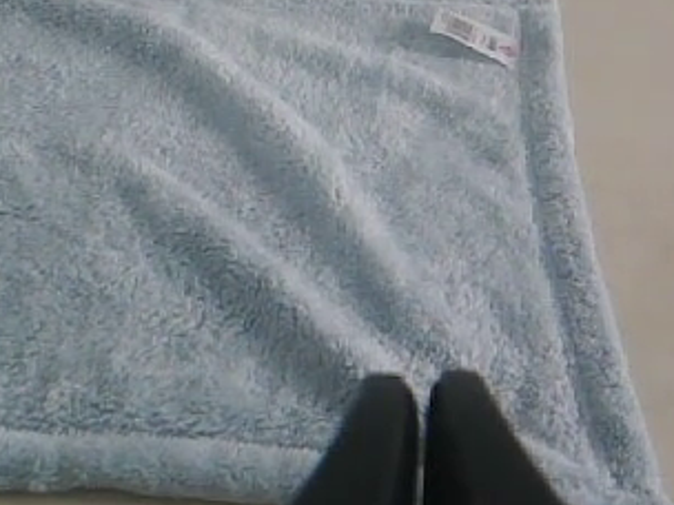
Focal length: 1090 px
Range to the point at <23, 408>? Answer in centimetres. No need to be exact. Roughly 34 centimetres from the viewpoint.
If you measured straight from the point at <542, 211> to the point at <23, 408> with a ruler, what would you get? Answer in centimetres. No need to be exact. I'd say 21 centimetres.
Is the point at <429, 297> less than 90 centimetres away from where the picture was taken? yes
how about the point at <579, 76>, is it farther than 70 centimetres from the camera no
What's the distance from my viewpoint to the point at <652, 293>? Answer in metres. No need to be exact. About 0.40 metres from the camera.
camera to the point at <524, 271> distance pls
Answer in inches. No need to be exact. 16 inches.
